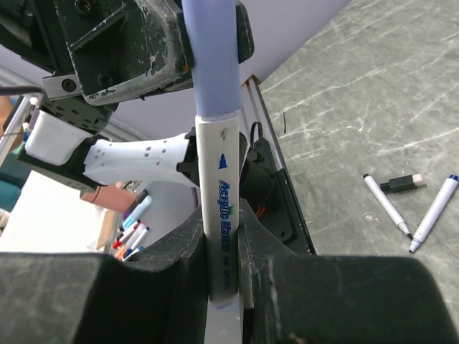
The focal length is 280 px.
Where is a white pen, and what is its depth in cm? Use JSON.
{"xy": [368, 179], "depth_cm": 32.5}
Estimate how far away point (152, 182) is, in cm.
77.1
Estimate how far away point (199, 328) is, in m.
0.093
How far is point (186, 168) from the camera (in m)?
0.353
